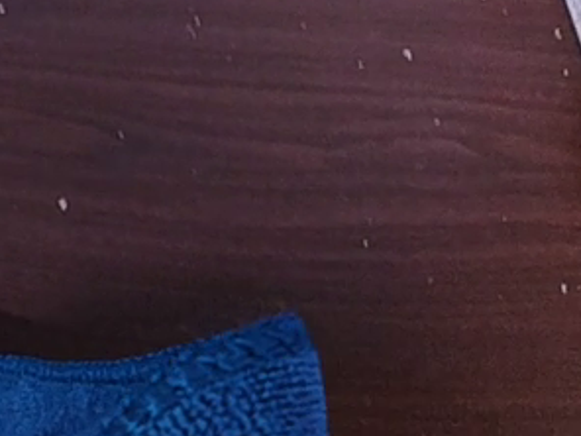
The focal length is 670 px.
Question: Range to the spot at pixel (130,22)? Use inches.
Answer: About 16.3 in from the camera.

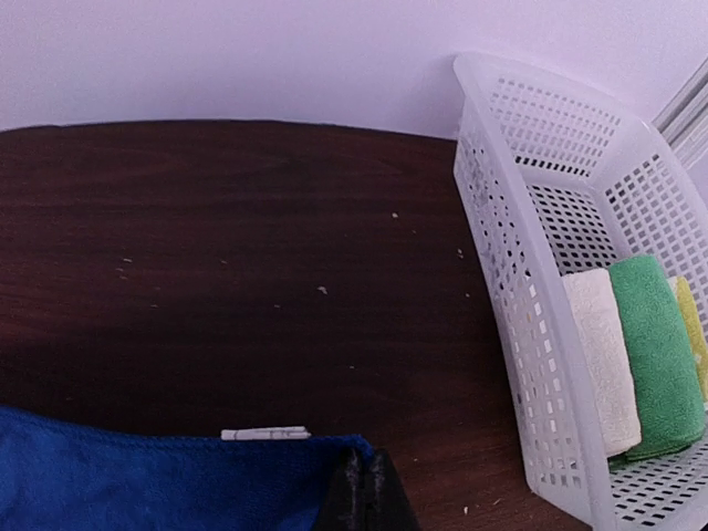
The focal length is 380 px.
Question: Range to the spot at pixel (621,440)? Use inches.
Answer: About 7.0 in from the camera.

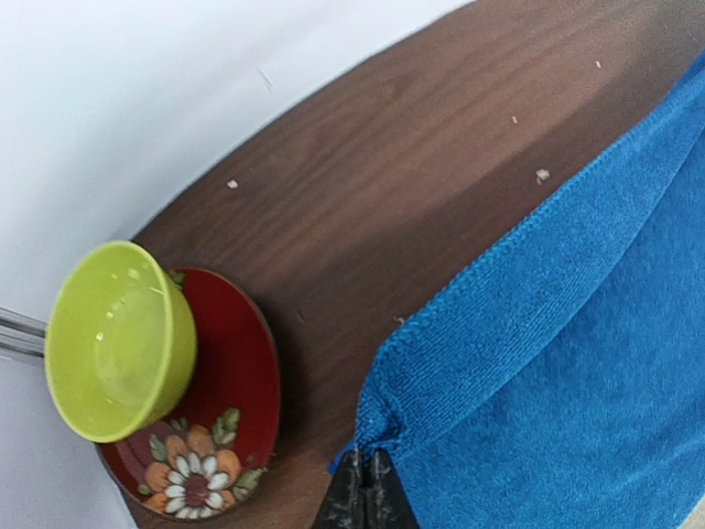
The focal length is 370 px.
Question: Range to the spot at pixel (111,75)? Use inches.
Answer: About 6.8 in from the camera.

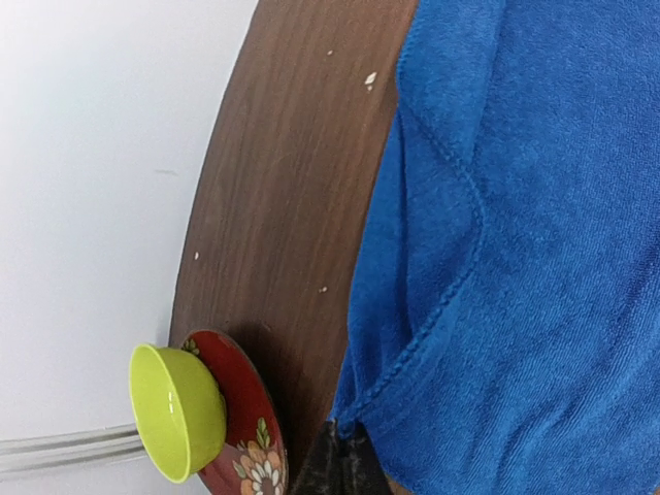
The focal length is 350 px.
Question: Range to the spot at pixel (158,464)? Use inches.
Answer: About 9.0 in from the camera.

